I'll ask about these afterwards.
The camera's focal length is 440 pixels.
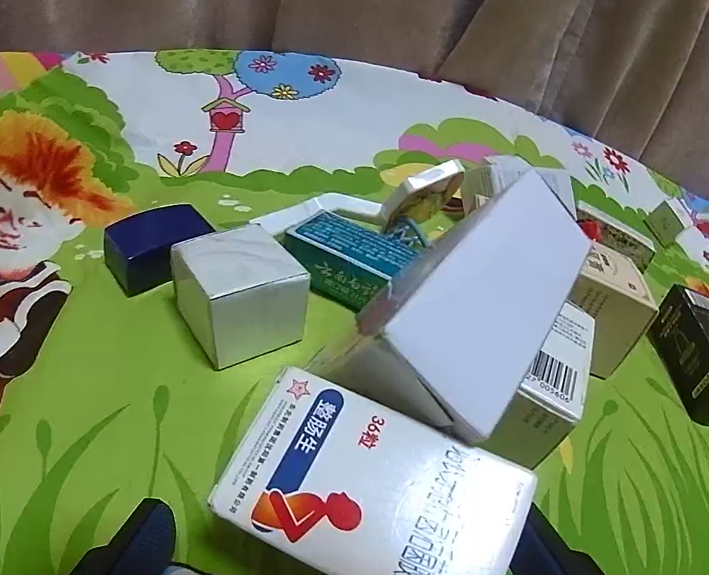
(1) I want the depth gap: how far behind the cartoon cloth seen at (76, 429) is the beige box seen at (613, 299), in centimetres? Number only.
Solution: 5.0
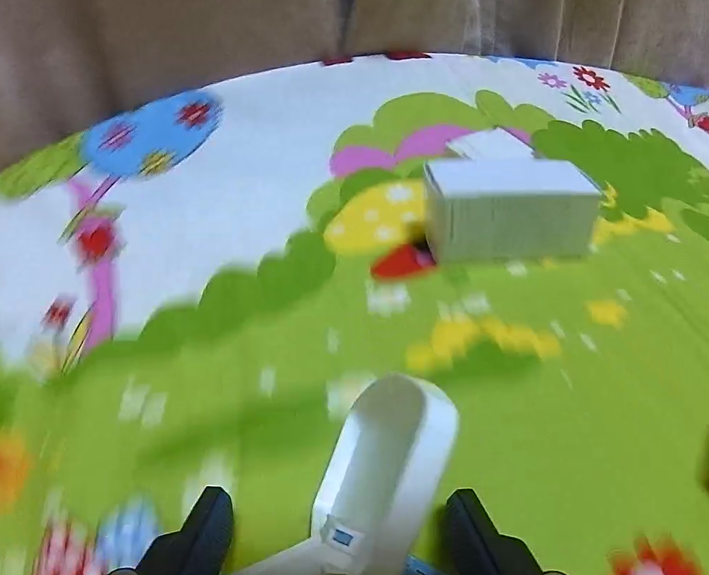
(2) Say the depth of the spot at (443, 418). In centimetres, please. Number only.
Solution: 8.8
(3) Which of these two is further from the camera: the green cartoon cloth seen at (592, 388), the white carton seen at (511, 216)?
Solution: white carton
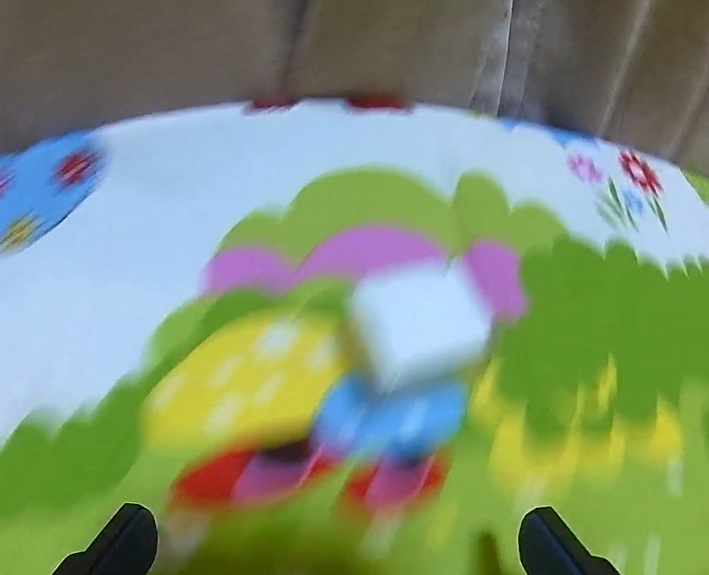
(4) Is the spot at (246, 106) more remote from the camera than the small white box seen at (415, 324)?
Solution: Yes.
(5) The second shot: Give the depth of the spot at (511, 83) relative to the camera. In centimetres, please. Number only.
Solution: 32.7
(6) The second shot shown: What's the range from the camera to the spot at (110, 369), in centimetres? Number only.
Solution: 17.5
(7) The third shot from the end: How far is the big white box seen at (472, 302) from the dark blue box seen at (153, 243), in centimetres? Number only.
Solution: 14.4
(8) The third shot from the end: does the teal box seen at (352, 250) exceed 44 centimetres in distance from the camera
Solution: No.
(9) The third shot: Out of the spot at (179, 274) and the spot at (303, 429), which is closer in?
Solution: spot at (303, 429)
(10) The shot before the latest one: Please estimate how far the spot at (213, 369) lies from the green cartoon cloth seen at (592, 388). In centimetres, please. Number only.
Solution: 15.2
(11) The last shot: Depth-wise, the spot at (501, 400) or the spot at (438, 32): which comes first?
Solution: spot at (501, 400)
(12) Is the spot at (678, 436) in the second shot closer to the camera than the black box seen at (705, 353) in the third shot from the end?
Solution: Yes.
